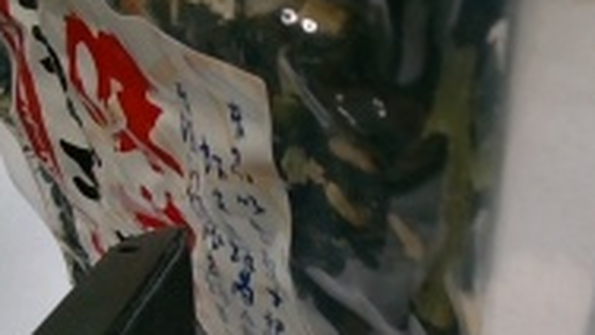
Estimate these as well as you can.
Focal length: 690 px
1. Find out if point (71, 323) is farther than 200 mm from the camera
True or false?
False.
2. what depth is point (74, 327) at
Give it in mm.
Around 72 mm.
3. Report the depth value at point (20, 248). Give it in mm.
Around 341 mm.
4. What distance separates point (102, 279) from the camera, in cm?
Around 8.4 cm.
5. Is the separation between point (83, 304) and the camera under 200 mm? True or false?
True.
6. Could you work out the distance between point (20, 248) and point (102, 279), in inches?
Around 11.1 in.
